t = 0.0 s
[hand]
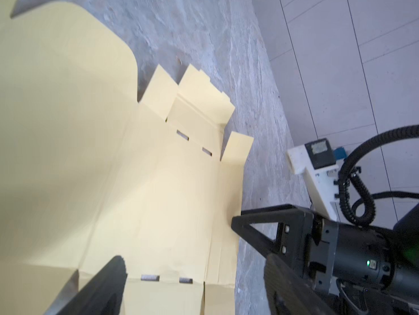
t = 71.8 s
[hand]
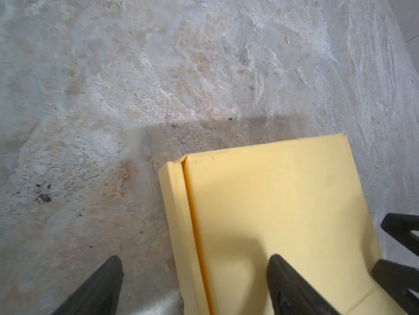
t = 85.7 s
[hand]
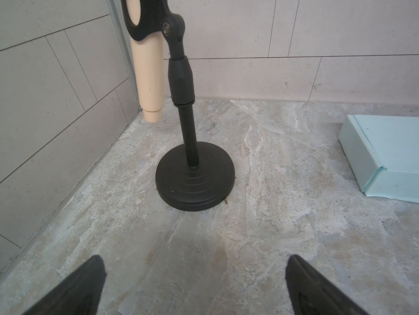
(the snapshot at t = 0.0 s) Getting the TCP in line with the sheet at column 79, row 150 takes 91 millimeters left and 22 millimeters up.
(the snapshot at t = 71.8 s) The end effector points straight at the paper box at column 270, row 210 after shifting 44 millimeters right and 15 millimeters up.
